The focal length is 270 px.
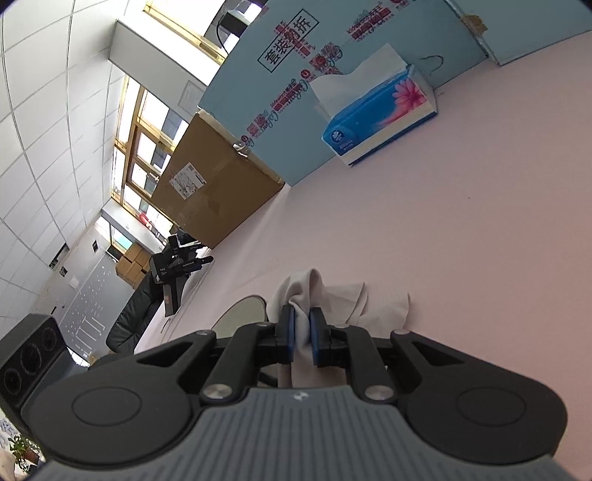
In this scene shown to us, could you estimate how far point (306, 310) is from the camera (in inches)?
5.23

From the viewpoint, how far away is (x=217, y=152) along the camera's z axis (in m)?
0.62

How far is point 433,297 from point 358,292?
5.1 cm

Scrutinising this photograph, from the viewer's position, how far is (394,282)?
0.18 metres

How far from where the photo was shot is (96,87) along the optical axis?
181.5 cm

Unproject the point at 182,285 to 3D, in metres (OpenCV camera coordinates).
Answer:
(-0.348, 0.121, 0.773)

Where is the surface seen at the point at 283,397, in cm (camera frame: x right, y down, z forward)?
(-0.3, 3.3, 5.3)

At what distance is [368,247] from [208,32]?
2.89m

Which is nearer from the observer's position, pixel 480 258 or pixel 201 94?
pixel 480 258

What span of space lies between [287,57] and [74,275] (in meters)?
5.48

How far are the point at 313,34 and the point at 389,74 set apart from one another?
5.30 inches

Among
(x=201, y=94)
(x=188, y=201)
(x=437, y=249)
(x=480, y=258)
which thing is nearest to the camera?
(x=480, y=258)

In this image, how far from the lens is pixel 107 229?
4376mm

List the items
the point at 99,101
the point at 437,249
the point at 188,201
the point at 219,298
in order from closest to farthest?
the point at 437,249 → the point at 219,298 → the point at 188,201 → the point at 99,101

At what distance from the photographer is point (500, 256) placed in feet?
0.39

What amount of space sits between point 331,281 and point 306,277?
0.10 metres

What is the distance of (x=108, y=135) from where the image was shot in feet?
8.98

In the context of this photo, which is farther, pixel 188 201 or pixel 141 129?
pixel 141 129

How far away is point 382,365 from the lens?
0.215 ft

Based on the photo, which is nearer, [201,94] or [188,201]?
[188,201]

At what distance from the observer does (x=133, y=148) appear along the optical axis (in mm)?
3171

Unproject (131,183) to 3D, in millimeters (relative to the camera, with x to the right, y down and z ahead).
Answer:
(-2703, -999, 3803)

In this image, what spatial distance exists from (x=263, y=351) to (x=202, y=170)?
676 millimetres
